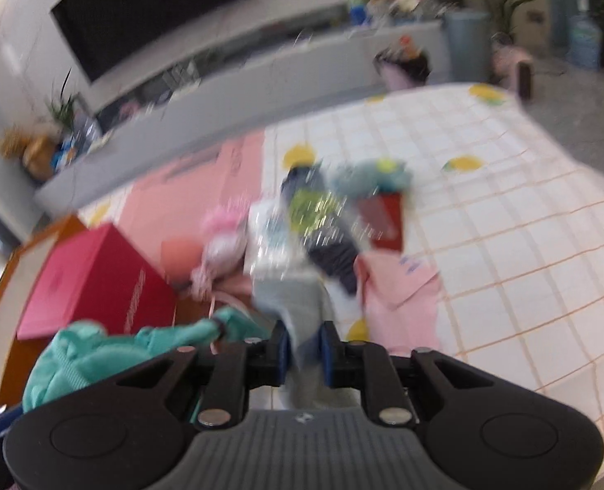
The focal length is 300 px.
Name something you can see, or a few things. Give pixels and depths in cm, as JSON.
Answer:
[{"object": "red pouch", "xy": [387, 225], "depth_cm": 26.2}, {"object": "pink cloth", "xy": [397, 295], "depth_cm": 22.9}, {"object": "pink pouch", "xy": [220, 241], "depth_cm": 30.2}, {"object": "checked tablecloth", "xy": [516, 225], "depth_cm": 24.1}, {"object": "grey cloth", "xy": [298, 303], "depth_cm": 13.0}]

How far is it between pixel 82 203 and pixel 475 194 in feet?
7.774

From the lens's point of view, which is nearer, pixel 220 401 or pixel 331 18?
pixel 220 401

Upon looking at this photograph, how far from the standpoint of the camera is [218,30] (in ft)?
4.555

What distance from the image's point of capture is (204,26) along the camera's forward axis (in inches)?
53.56

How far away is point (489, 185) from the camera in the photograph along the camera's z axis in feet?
0.922

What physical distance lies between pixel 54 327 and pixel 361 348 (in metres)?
0.232

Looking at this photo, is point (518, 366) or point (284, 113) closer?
point (518, 366)

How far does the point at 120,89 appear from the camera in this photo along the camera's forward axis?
156.4 cm

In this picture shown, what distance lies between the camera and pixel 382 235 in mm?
259

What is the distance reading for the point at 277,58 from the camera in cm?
134.2

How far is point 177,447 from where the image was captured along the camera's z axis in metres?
0.046

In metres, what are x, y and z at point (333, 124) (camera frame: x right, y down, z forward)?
(0.048, -0.185, 0.449)

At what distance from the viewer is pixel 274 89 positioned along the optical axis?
1463 millimetres

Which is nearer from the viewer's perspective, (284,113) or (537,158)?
(537,158)

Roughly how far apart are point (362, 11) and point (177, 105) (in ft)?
3.756

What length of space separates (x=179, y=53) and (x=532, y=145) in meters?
1.847

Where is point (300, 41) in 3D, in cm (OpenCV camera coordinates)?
(-1.0, -113.0, 144.4)
